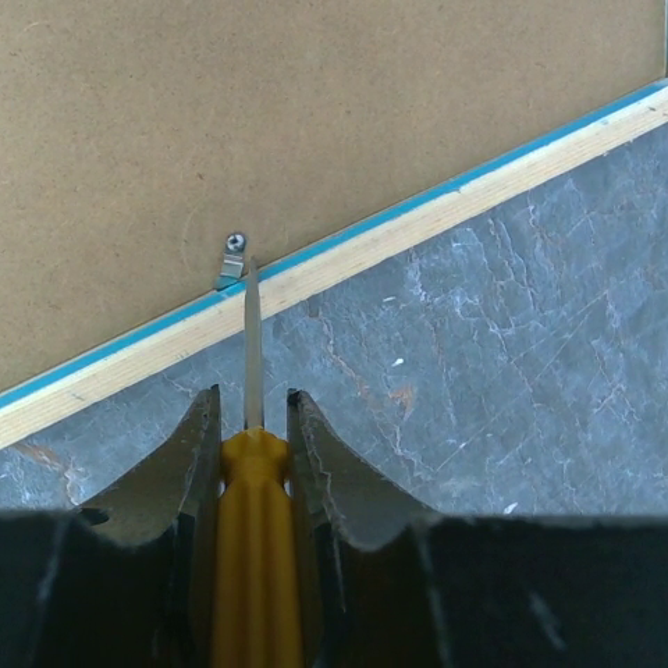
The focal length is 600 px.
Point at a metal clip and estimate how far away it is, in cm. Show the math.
Pixel: (235, 242)
Opposite edges: (227, 287), (239, 233)
Span in pixels = sqrt((239 - 227)^2 + (287 - 233)^2) = 55 px
Physical span ≈ 2.0 cm
Depth = focal length * physical span / span in pixels = 600 * 2.0 / 55 = 21.8 cm
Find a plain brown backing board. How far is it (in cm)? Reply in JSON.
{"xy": [22, 152], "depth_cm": 17.9}
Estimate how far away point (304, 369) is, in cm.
25.7
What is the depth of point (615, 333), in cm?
31.7
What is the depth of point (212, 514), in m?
0.089
